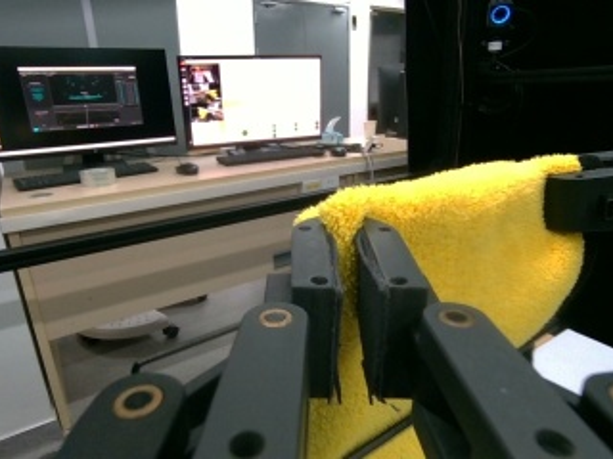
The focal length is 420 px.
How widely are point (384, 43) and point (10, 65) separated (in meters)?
5.366

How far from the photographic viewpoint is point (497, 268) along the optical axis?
0.518 feet

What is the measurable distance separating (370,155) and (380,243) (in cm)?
165.0

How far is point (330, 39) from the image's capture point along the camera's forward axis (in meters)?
5.280

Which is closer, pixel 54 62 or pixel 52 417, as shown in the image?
pixel 52 417

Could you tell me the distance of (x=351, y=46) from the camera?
5485 mm

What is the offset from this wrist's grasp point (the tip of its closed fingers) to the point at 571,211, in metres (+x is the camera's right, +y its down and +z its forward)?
(0.096, -0.015, 0.050)

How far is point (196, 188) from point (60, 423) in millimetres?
845

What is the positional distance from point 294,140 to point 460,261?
1.773m

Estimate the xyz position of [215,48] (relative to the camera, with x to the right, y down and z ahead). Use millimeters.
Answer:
(-970, -1926, 4394)

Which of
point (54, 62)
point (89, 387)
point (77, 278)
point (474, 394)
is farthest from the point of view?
point (89, 387)

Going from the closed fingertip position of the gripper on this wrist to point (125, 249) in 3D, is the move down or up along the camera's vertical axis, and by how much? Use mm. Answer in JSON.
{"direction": "down", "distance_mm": 55}

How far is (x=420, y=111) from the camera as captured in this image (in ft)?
4.734

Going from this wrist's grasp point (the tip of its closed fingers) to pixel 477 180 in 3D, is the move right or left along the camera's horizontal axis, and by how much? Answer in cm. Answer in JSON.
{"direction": "right", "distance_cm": 5.2}

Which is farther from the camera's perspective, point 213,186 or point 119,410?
point 213,186

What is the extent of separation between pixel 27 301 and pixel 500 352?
1368 mm

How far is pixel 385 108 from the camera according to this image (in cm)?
242.7

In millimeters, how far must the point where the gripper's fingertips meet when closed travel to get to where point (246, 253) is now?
1445

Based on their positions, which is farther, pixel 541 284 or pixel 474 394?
pixel 541 284

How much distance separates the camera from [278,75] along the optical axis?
173.8 centimetres

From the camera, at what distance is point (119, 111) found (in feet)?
4.996

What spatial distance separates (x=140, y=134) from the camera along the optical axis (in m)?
1.584

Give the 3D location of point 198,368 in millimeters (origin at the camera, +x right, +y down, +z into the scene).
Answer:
(-420, 538, 1600)

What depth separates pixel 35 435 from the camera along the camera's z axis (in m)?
1.227

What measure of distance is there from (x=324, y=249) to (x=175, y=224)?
956 mm

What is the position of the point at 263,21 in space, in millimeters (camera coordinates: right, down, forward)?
(-491, -2356, 4688)

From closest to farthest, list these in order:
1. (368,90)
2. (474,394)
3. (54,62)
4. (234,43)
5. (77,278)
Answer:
(474,394) → (77,278) → (54,62) → (234,43) → (368,90)
